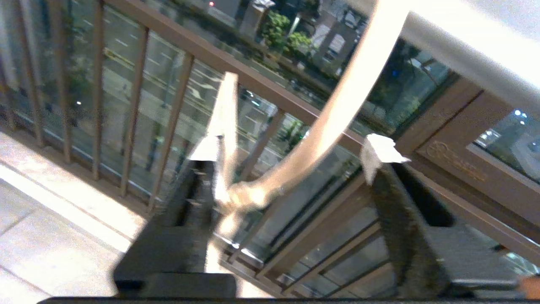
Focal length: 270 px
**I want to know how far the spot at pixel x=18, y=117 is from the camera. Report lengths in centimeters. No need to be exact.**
about 113 cm

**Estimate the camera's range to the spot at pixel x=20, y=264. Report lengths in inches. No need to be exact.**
about 45 in

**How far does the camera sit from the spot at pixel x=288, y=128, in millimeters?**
about 694 mm

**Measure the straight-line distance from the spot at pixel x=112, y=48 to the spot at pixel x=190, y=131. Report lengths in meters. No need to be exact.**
about 0.30 m

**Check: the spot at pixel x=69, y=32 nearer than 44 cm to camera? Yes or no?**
no

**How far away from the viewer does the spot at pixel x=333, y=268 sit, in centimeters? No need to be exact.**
about 95 cm

